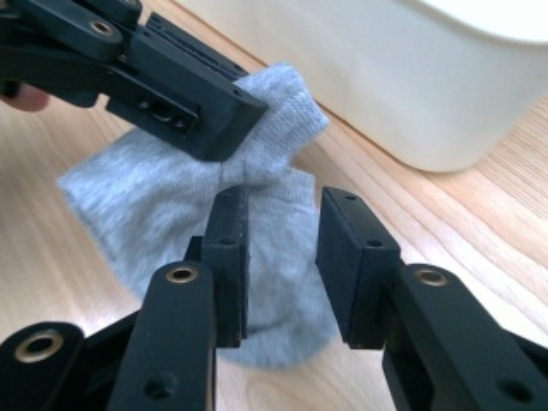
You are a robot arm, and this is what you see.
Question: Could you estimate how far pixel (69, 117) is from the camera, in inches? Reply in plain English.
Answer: The depth of pixel (69, 117) is 7 inches.

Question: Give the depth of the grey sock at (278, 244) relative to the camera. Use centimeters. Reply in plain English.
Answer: The grey sock at (278, 244) appears at a camera distance of 12 centimeters.

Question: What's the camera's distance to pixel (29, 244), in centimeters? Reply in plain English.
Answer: Pixel (29, 244) sits 16 centimeters from the camera.

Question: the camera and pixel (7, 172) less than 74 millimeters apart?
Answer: No

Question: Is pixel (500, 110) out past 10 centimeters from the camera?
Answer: Yes

